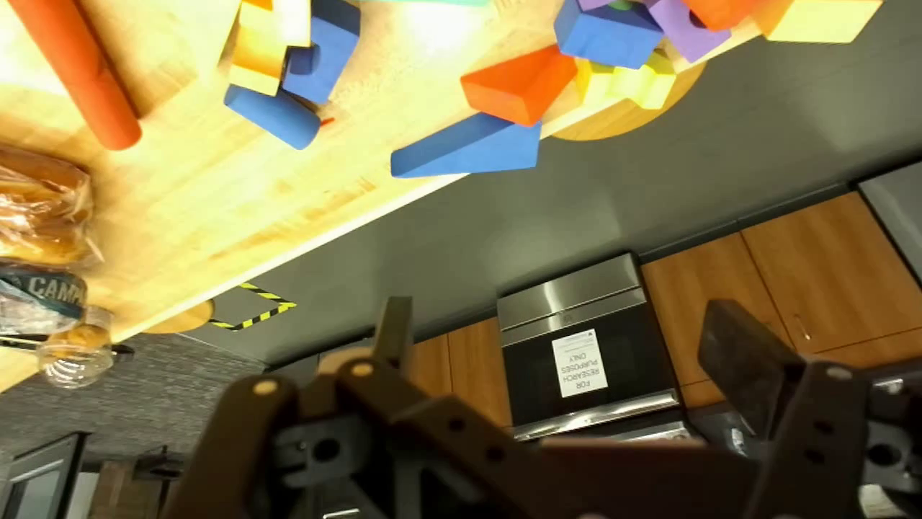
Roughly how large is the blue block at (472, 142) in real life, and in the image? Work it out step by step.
Physical size ~ 14.1 cm
Edges: (401, 148), (539, 138)
Size in the image = sqrt((539 - 401)**2 + (148 - 138)**2) = 138 px
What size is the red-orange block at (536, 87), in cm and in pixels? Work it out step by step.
Physical size ~ 9.5 cm
Edges: (475, 108), (576, 74)
Size in the image = sqrt((576 - 475)**2 + (108 - 74)**2) = 107 px
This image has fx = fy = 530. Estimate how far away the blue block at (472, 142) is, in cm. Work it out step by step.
Distance = focal length * physical size / size in the image = 530 * 14.1 / 138 = 54.2 cm
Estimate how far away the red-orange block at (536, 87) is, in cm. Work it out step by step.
Distance = focal length * physical size / size in the image = 530 * 9.5 / 107 = 47.1 cm
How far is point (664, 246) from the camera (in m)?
2.43
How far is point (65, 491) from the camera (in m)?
3.72
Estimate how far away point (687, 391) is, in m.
2.04
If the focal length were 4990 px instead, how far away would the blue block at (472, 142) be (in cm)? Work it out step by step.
Distance = focal length * physical size / size in the image = 4990 * 14.1 / 138 = 509.8 cm
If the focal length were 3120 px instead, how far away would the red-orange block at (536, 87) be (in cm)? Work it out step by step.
Distance = focal length * physical size / size in the image = 3120 * 9.5 / 107 = 277.0 cm
